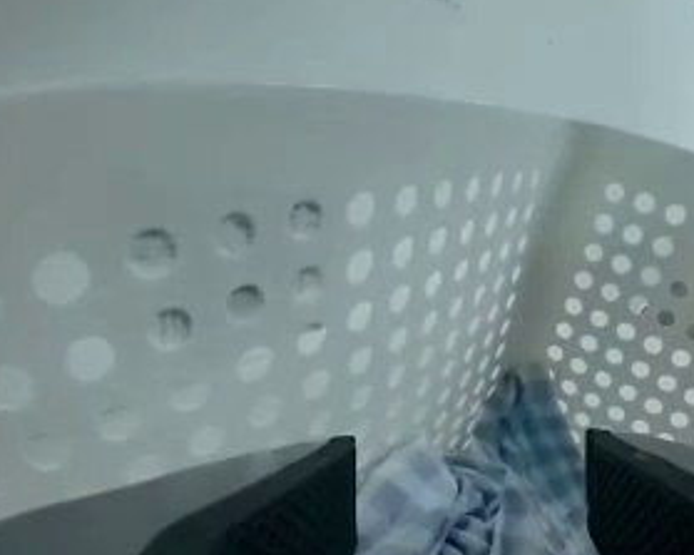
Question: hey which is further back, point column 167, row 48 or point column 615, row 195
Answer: point column 167, row 48

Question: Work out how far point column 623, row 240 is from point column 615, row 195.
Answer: 2.3 cm

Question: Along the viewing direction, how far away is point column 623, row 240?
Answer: 14.5 cm

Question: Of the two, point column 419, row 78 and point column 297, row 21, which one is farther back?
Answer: point column 419, row 78

